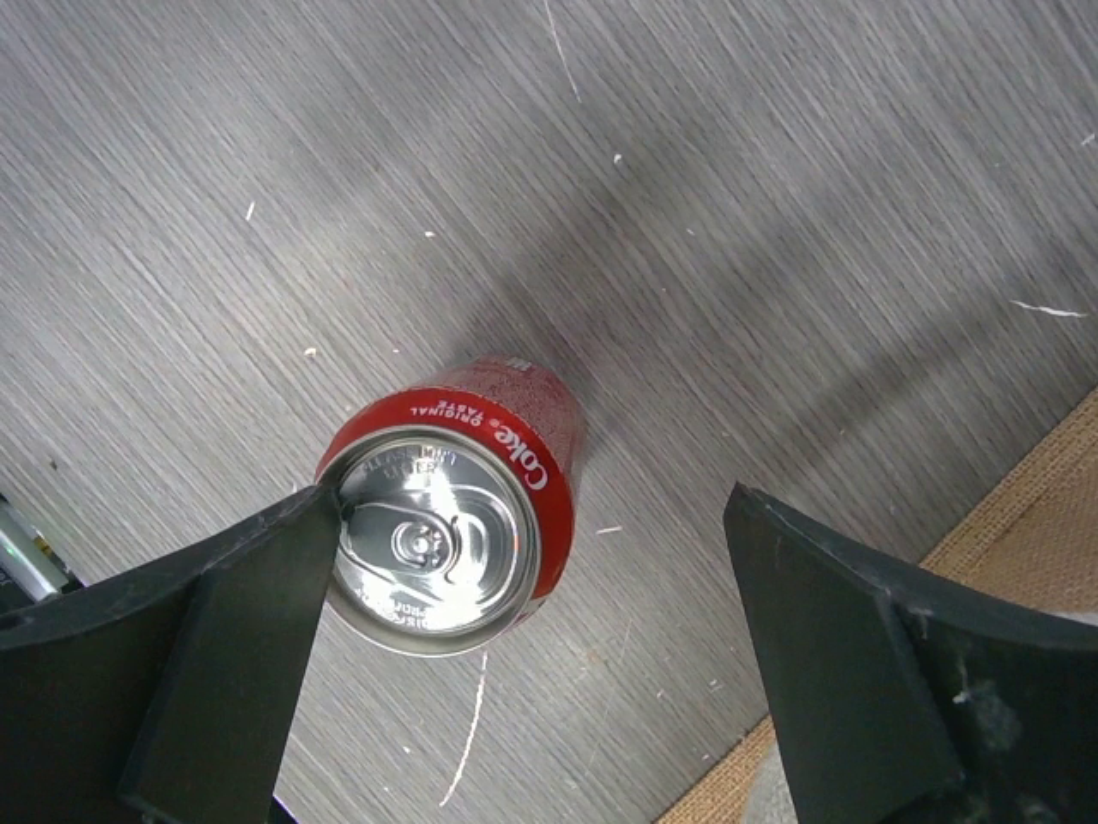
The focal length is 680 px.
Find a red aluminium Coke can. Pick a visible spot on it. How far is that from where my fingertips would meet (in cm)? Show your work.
Where the fingertips would meet: at (529, 500), depth: about 14.9 cm
Red aluminium Coke can: at (455, 472), depth: about 14.5 cm
Forward = object depth - fingertip depth = 14.5 - 14.9 = -0.4 cm
Right of the fingertips: about -1.6 cm
Down from the fingertips: about -0.6 cm
Straight-line distance = sqrt(forward^2 + right^2 + down^2) = sqrt((-0.4)^2 + (-1.6)^2 + (-0.6)^2) = 1.8 cm
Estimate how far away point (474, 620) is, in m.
0.15
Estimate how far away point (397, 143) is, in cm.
24.2
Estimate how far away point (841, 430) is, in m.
0.25
